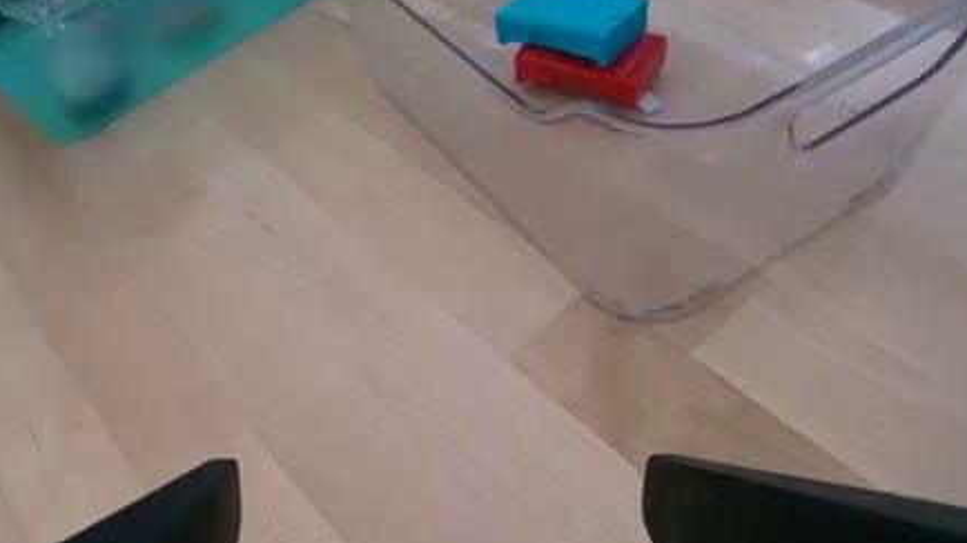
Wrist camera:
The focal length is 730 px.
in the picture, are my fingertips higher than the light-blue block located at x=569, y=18 No.
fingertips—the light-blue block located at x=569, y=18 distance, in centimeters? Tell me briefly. My estimate: 29.0 cm.
